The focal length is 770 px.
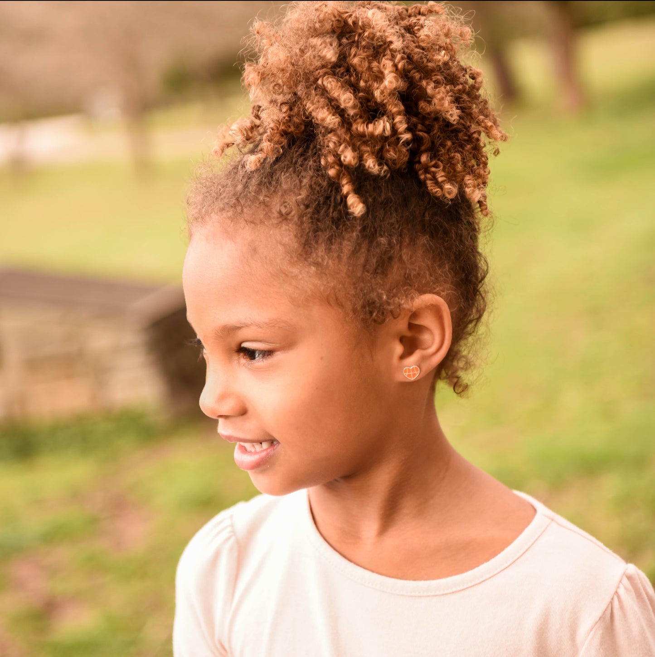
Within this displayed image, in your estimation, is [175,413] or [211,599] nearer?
[211,599]

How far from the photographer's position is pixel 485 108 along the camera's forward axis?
53.4 inches

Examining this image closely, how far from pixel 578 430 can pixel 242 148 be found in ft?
10.6

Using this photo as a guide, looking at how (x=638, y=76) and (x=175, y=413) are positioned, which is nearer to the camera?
(x=175, y=413)

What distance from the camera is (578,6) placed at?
1566cm

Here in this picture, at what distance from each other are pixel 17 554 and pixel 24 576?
0.22 metres

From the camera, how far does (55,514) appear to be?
4035 millimetres

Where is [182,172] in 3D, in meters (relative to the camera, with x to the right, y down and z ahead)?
(-3.02, -3.26, 16.09)

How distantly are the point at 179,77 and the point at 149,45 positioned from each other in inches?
246

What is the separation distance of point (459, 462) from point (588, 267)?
18.4 ft

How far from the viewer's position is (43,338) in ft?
16.0

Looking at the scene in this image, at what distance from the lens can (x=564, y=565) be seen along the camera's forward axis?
134 centimetres

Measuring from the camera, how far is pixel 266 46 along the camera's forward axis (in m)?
1.33

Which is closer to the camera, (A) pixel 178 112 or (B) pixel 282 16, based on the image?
(B) pixel 282 16

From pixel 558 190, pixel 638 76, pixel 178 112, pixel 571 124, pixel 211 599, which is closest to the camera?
pixel 211 599

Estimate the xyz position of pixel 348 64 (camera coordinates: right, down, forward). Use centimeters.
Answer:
(3, -43, 127)

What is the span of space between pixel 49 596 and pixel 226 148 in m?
2.72

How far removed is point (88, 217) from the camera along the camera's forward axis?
13953 millimetres

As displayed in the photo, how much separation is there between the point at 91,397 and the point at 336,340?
4.00 metres

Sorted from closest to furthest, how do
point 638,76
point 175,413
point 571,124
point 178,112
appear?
point 175,413, point 571,124, point 638,76, point 178,112

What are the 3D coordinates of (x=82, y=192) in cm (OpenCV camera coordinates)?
(-527, -291, 1659)

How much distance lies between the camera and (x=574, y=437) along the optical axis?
13.3ft

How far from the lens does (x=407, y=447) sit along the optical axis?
1.43m
